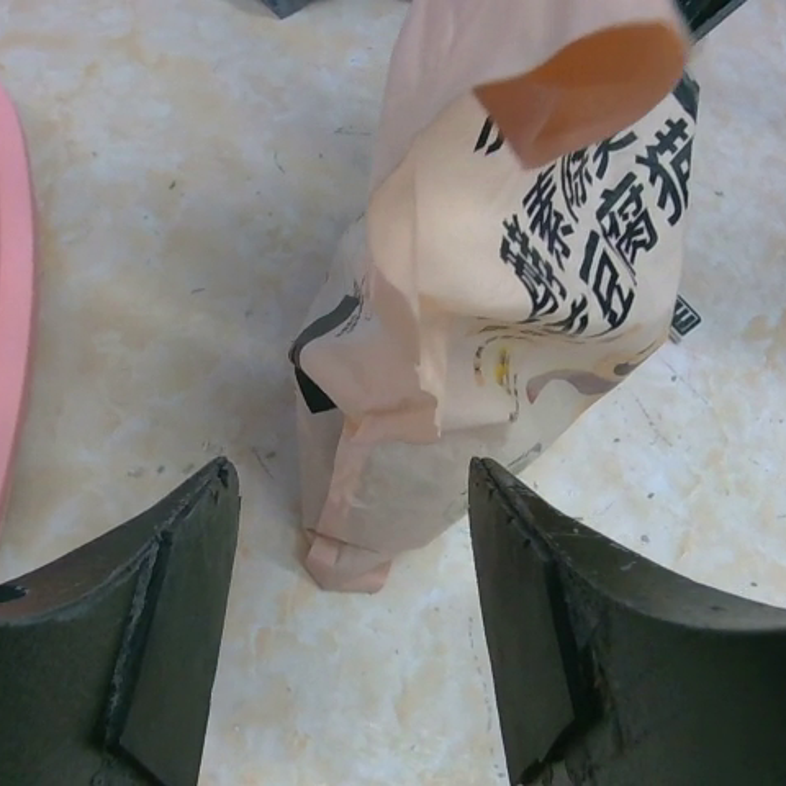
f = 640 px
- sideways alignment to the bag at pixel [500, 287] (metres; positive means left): -0.029
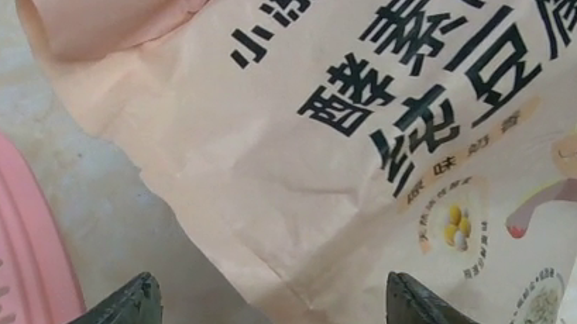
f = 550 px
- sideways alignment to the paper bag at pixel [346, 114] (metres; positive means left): -0.019
